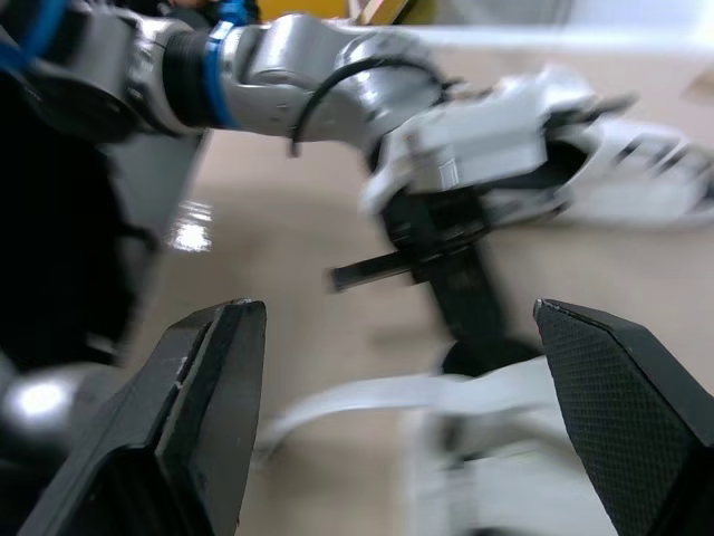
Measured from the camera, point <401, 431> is 19.8 cm away.
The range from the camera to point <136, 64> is 25.7 cm.
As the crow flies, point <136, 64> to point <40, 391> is 23.0 cm.
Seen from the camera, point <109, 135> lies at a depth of 29.1 cm.
